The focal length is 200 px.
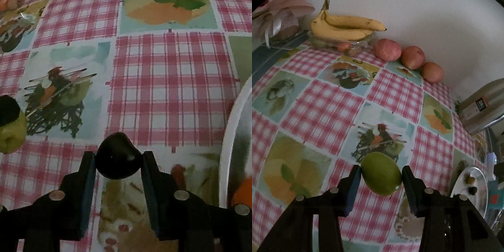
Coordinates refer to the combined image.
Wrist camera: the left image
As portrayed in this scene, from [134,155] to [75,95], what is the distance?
114 millimetres

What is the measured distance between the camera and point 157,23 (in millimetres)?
206

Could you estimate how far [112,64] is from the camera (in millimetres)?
203

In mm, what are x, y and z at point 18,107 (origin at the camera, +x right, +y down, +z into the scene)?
(-74, -12, 126)

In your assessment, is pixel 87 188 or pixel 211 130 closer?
pixel 87 188

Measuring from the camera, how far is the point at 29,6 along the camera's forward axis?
28.5 centimetres

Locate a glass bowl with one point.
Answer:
[11,5]

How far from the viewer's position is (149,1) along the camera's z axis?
0.720 feet

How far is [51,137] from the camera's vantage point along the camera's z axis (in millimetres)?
192

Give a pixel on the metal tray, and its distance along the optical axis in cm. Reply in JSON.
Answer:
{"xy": [243, 109], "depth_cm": 13.1}

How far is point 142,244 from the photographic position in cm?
14.4

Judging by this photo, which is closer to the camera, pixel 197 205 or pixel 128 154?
pixel 197 205

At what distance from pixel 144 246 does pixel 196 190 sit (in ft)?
0.203

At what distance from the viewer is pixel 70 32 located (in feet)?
0.762

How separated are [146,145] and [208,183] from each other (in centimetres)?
6.1

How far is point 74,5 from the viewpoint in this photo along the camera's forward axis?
0.249 m

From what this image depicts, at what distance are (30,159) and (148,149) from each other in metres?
0.119

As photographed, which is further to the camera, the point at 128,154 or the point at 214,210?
the point at 128,154

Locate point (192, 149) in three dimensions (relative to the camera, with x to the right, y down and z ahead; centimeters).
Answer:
(5.4, 2.0, 16.0)

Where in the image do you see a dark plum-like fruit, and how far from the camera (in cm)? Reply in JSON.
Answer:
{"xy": [117, 156], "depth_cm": 11.4}
